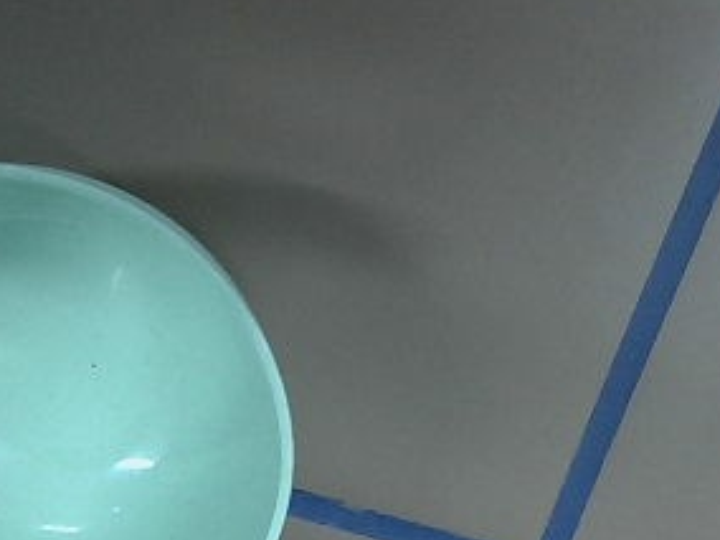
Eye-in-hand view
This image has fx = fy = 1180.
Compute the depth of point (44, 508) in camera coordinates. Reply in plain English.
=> Maybe 36.1 cm.
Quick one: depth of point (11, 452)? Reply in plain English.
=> It's about 35.9 cm away.
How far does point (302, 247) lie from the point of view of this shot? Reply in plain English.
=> It's about 35.2 cm away.
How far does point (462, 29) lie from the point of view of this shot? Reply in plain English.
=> About 33.6 cm.
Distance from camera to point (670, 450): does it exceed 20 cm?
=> yes
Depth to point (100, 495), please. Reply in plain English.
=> It's about 36.1 cm away.
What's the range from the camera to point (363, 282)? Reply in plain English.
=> Looks like 35.6 cm.
